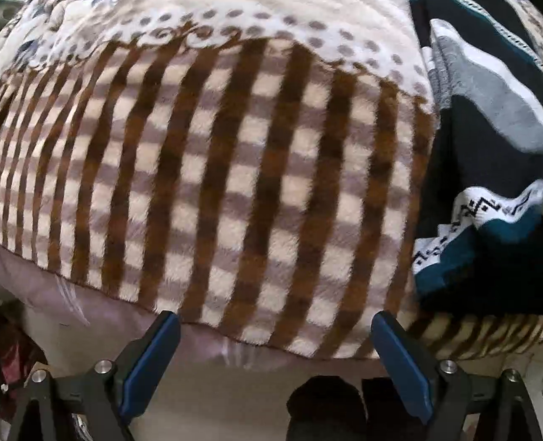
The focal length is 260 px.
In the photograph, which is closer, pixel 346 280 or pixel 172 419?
pixel 346 280

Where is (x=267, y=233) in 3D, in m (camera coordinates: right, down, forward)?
(-0.003, 0.008, 0.157)

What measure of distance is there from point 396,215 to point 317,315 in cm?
8.4

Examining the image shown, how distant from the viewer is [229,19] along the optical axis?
15.2cm

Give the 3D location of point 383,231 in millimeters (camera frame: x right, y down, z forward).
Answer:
(73, 6, 158)

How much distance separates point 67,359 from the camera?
0.656 metres

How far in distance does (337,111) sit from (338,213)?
0.224 feet

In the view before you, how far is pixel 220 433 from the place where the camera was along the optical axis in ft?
2.201

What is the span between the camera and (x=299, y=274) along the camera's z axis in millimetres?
157

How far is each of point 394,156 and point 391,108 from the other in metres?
0.037

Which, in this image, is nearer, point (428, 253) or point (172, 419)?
point (428, 253)

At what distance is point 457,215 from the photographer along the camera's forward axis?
0.140 m

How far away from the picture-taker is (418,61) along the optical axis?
0.164 metres

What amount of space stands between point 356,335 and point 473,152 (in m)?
0.151

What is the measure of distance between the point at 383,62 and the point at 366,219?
127 mm

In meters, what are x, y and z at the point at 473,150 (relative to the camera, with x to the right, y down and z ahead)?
(0.136, -0.051, 0.133)

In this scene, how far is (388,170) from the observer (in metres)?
0.159

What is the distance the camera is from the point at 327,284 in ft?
0.516

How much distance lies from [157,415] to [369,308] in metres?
0.953

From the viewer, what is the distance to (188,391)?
67.9 centimetres

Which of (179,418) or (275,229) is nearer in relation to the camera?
(275,229)
